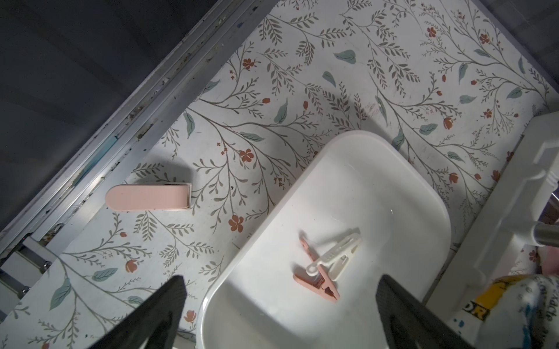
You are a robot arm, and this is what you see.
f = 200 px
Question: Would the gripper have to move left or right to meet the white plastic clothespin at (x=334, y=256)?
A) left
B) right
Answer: B) right

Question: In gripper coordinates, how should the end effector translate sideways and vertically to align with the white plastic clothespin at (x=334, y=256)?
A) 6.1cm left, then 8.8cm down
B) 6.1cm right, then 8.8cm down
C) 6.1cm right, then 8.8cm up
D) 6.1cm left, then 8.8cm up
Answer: B) 6.1cm right, then 8.8cm down

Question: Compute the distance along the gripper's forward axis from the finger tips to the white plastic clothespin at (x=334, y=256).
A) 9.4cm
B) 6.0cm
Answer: A) 9.4cm

